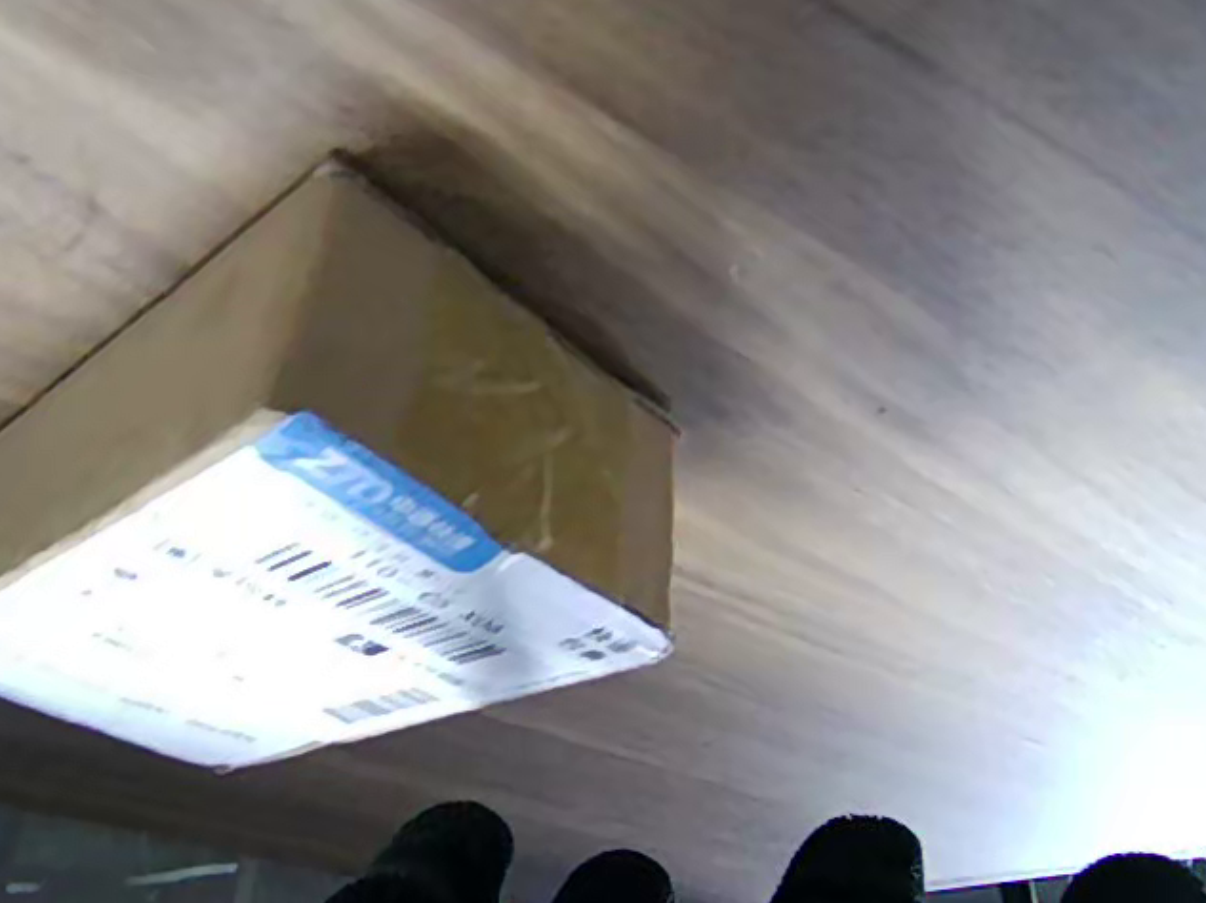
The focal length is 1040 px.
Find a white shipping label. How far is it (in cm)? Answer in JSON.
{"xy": [294, 612], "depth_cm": 16.2}
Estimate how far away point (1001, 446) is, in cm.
18.5
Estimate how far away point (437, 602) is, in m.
0.156
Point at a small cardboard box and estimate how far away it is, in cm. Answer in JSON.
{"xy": [303, 536], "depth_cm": 14.3}
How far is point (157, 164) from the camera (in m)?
0.147
